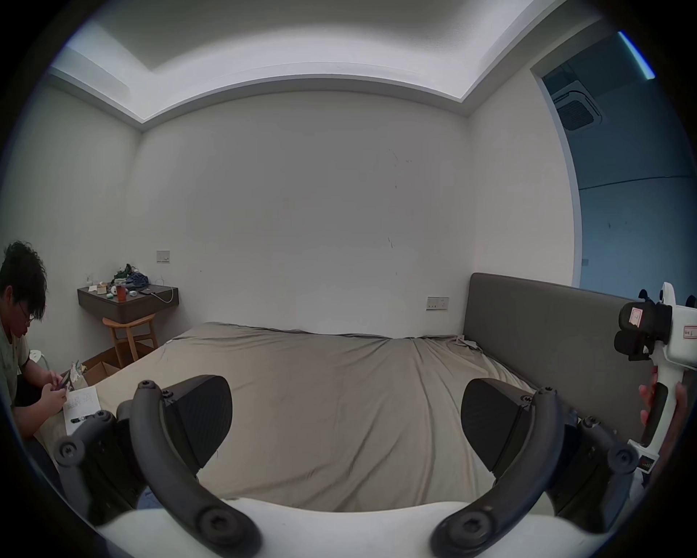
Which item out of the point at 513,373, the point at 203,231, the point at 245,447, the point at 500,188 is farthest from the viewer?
the point at 203,231

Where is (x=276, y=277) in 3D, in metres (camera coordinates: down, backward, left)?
(-0.019, -1.314, 0.480)

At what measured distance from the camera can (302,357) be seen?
3.358 feet

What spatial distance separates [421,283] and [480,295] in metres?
0.429

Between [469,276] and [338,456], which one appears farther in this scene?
[469,276]

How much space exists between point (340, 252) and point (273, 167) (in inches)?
29.90

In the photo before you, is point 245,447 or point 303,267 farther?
point 303,267

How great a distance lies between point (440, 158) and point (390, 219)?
2.131 ft

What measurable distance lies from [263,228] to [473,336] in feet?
5.323

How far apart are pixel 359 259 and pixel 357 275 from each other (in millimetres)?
107

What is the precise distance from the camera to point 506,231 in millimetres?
1037

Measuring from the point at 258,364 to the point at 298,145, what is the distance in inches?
54.46

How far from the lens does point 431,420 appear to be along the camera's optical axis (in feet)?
1.898

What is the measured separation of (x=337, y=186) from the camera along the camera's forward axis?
1.270 meters

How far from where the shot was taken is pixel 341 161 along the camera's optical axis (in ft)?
4.095

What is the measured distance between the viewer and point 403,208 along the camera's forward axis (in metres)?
1.312

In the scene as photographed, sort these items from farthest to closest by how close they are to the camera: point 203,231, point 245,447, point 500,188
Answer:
point 203,231
point 500,188
point 245,447

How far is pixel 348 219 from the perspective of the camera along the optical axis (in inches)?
51.20

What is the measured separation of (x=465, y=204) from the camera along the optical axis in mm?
1327

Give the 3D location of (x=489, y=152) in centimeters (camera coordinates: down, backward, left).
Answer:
(-92.6, -108.1, -102.4)

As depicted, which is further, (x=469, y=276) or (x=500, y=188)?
(x=469, y=276)

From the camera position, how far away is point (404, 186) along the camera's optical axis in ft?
4.248

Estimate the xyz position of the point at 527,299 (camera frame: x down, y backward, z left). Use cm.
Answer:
(10.2, -79.1, -91.0)
